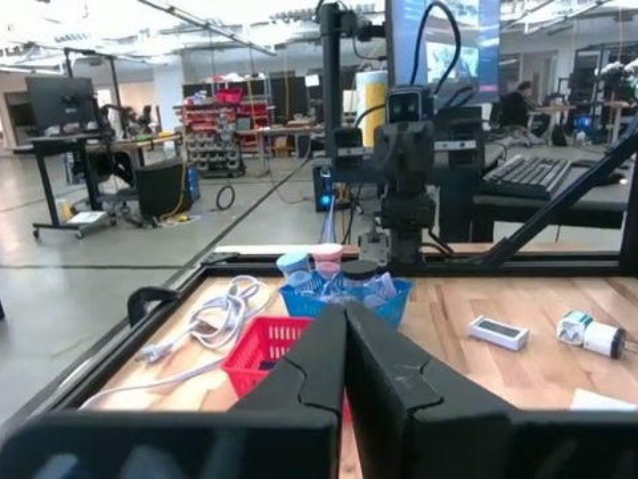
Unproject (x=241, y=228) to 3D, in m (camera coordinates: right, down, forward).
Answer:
(-0.707, -0.102, 3.863)

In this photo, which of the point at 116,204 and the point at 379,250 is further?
the point at 116,204

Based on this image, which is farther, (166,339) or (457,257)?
(457,257)

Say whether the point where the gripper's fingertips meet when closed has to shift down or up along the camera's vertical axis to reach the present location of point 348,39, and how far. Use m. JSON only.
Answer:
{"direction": "up", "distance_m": 0.546}

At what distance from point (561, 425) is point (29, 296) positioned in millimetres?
3330

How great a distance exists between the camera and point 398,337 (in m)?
0.084

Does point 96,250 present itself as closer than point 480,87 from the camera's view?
No

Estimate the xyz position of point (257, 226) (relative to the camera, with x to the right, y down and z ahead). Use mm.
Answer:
(-566, -114, 3886)

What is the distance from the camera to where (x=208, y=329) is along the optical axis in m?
0.595

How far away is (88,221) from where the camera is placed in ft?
12.706

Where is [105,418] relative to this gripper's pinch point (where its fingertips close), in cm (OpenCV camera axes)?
(-2.4, -0.5, -7.5)

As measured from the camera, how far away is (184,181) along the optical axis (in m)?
4.395

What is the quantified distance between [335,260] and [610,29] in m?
5.333

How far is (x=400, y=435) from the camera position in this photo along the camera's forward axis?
0.063m

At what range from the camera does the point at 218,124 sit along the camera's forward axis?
5.098 metres

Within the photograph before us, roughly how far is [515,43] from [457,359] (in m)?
4.963

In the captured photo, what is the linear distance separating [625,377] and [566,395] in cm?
7.9

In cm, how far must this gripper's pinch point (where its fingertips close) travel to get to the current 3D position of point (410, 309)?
54.5

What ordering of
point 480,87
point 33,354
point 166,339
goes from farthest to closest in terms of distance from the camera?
1. point 33,354
2. point 480,87
3. point 166,339

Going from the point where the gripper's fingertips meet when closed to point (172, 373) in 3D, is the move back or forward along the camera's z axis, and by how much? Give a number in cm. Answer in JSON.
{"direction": "forward", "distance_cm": 39.5}

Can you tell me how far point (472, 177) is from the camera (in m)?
0.998

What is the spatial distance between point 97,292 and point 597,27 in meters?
5.267

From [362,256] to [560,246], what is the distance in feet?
1.203

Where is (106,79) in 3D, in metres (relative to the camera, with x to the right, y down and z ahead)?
(-2.468, -1.861, 4.896)

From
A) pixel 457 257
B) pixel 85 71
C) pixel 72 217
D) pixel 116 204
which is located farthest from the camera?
pixel 85 71

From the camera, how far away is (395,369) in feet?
0.230

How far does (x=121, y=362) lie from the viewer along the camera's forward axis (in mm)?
523
